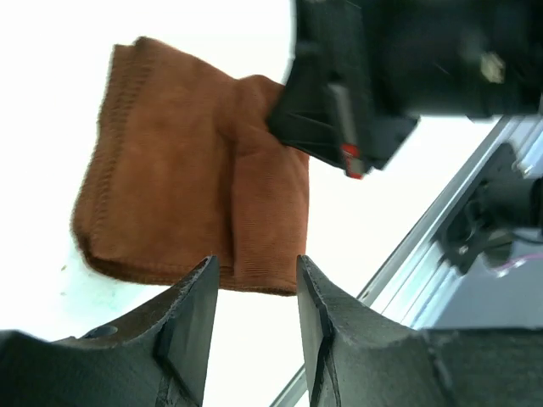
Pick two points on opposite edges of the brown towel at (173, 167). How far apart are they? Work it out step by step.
True size ≈ 13.6 cm
Opposite edges: (95, 149), (308, 200)
Size in the image = sqrt((308 - 95)^2 + (200 - 149)^2) = 219 px
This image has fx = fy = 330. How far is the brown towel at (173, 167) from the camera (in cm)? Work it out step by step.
Distance = focal length * true size / size in the image = 330 * 13.6 / 219 = 20.5 cm
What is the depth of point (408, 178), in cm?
35.9
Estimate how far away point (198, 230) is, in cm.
21.5
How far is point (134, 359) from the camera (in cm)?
5.4
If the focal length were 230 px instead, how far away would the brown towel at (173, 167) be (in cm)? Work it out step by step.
Distance = focal length * true size / size in the image = 230 * 13.6 / 219 = 14.3 cm
